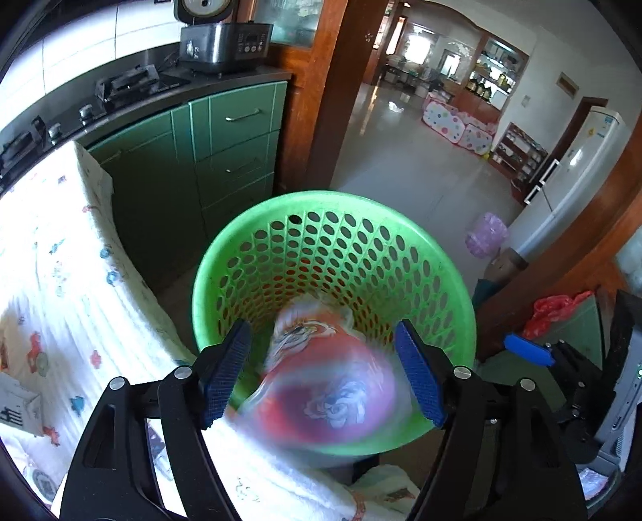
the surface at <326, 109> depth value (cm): 82.3
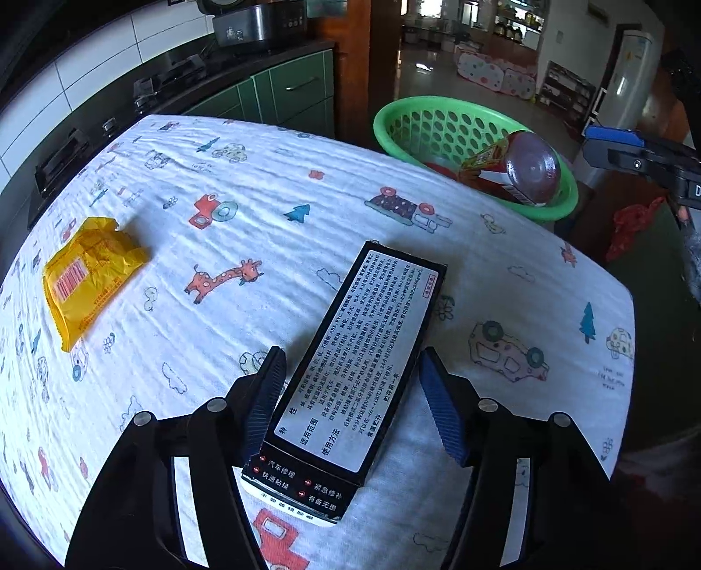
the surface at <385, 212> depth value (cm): 17.3
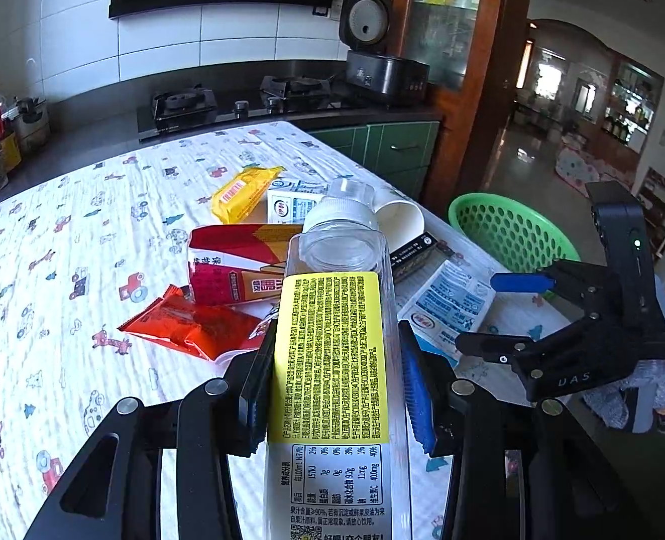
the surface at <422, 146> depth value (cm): 114.2
